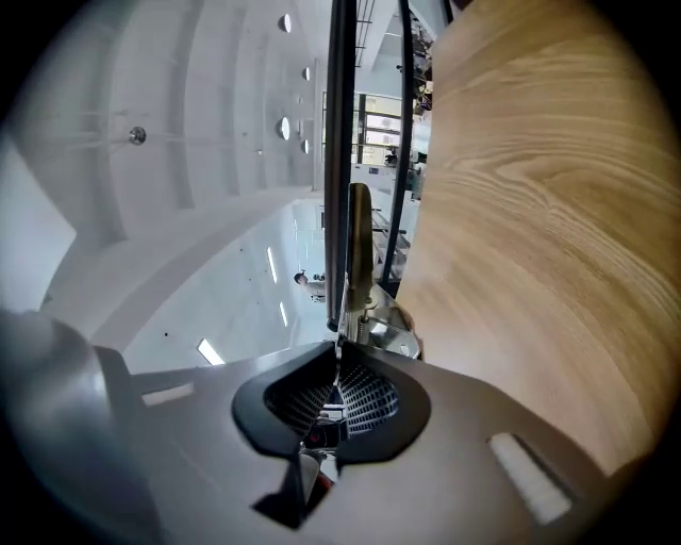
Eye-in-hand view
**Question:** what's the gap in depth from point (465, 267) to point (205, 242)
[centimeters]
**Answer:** The depth gap between point (465, 267) and the farther point (205, 242) is 100.0 centimeters.

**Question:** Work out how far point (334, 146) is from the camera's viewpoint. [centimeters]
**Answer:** The range from the camera to point (334, 146) is 39.5 centimeters.

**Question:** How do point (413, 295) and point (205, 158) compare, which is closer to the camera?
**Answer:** When point (413, 295) and point (205, 158) are compared by distance to the camera, the closer is point (413, 295).

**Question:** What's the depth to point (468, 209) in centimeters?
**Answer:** Looking through the camera, point (468, 209) is about 23.1 centimeters away.

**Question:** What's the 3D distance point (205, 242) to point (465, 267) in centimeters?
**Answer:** The estimated distance from point (465, 267) to point (205, 242) is 179.9 centimeters.

